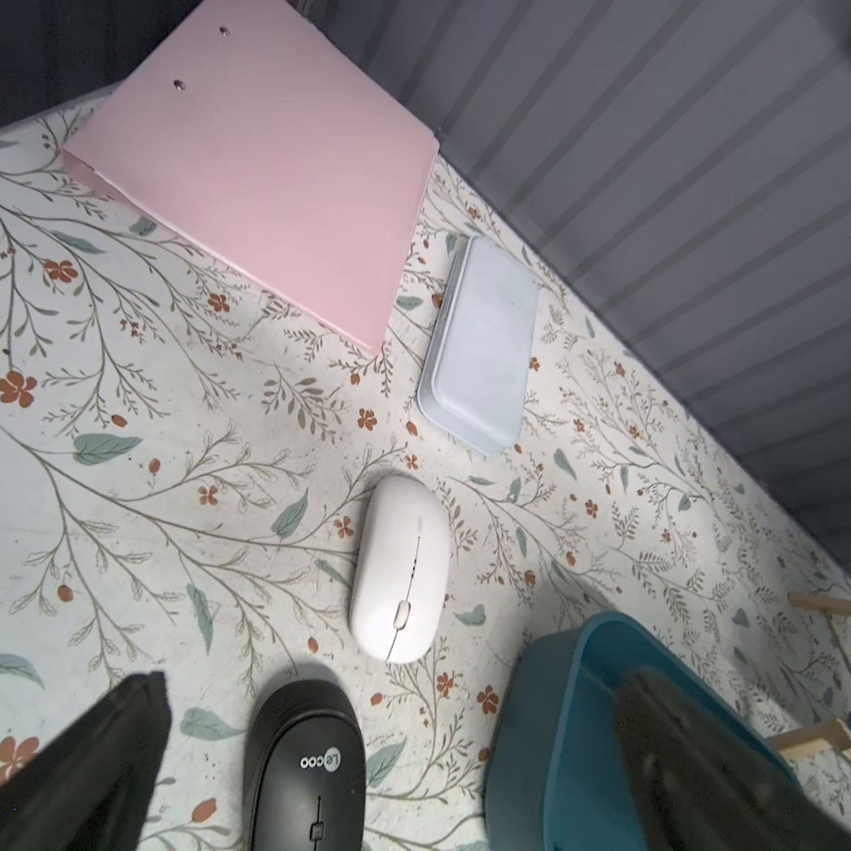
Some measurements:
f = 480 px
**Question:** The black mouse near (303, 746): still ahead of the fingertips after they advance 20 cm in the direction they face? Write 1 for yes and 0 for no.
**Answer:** 0

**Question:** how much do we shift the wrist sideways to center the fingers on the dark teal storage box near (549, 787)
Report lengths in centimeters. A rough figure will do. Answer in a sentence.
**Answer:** For the fingers to line up with the dark teal storage box near (549, 787), the hand should shift 8 cm to the right.

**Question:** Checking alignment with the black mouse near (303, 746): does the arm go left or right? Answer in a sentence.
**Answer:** For alignment with the black mouse near (303, 746), the direction of travel is left.

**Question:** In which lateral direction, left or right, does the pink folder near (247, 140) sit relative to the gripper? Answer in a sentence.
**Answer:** Relative to the gripper, the pink folder near (247, 140) is on the left.

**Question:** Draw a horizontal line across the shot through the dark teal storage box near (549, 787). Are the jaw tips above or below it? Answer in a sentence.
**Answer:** In the shot, the jaw tips are above the dark teal storage box near (549, 787).

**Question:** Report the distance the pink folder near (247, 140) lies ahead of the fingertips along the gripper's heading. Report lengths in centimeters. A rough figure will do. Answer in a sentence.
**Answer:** The remaining forward travel before the fingers are even with the pink folder near (247, 140) is 37 cm.

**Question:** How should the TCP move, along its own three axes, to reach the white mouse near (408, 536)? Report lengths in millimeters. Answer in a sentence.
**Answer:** Measured from the fingertips in the gripper frame, the white mouse near (408, 536) lies 14 mm to the right, 106 mm down and 175 mm forward.

